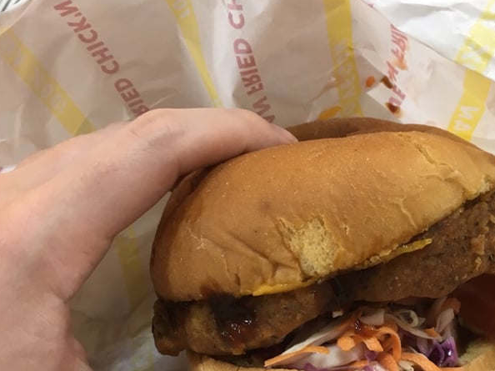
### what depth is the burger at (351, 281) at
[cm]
Depth: 28.2 cm.

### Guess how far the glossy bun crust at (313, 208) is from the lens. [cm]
26.6 cm, roughly.

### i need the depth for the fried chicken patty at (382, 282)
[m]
Looks like 0.278 m.

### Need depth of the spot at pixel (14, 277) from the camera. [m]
I'd say 0.274 m.

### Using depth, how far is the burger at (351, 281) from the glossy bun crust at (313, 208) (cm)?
I'd say 2.7 cm.

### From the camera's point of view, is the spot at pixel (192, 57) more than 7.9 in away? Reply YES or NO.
YES.

